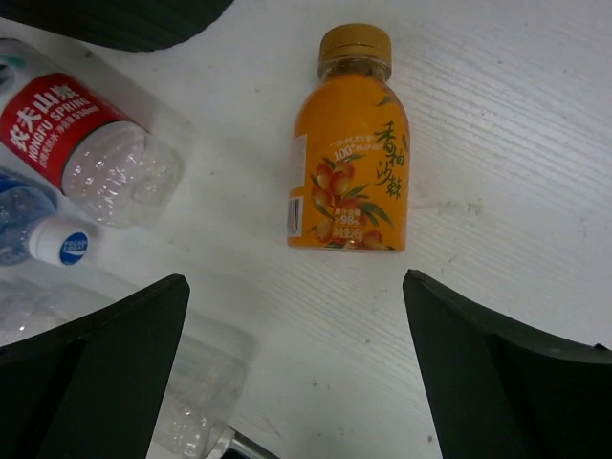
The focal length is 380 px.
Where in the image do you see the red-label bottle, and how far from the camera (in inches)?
(87, 143), 9 inches

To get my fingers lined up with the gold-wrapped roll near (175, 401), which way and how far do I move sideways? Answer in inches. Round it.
Gold-wrapped roll not found.

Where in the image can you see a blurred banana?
No blurred banana in view.

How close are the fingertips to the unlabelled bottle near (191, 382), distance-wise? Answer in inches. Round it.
8 inches.

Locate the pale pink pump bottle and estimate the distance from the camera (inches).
Not in the image.

